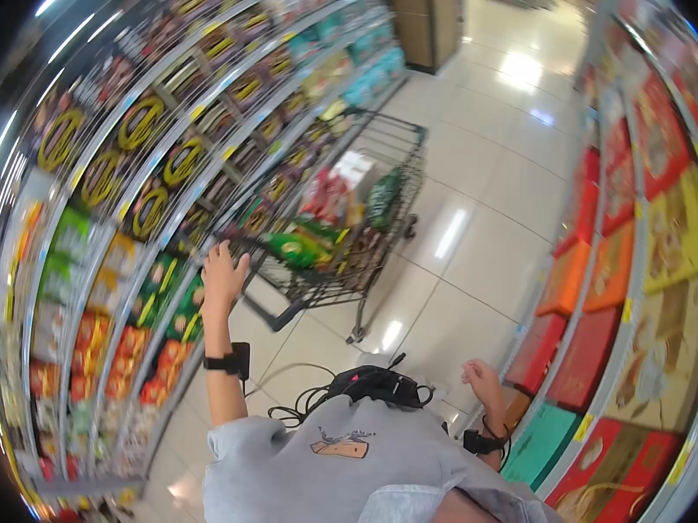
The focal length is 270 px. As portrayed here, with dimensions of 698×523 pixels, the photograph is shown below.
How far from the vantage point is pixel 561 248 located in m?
1.183

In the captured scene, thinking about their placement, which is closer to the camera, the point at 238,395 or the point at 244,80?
the point at 238,395

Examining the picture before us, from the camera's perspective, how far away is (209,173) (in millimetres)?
1228

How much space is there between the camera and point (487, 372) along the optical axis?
500 millimetres

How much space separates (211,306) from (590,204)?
1762 mm

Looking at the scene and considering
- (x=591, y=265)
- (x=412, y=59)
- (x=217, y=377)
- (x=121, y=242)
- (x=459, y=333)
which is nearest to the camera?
(x=217, y=377)

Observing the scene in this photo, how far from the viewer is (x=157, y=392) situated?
1.501 metres

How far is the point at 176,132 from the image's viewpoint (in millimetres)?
957

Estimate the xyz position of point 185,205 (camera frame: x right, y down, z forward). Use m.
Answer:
(-0.846, -0.287, 1.180)

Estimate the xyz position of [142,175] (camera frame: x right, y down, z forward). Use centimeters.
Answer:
(-93.7, -39.1, 90.5)

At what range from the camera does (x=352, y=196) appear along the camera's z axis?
113.0 centimetres

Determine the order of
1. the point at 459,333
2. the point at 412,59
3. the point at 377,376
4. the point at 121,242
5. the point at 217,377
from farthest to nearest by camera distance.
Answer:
the point at 412,59 > the point at 459,333 > the point at 121,242 > the point at 377,376 > the point at 217,377

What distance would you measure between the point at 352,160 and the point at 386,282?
71.0 centimetres

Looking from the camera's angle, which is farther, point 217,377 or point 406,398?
point 406,398

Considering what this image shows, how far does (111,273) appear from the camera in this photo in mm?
983

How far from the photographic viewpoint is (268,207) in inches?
62.83

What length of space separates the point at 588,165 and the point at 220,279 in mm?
2080

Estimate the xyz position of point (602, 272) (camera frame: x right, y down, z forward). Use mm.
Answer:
(1035, 41, 731)

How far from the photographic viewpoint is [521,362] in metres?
1.054

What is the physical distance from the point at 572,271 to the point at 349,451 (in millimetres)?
1310

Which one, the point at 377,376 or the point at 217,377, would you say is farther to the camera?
the point at 377,376

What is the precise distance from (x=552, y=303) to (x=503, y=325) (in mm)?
485

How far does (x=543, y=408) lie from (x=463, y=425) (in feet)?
2.215
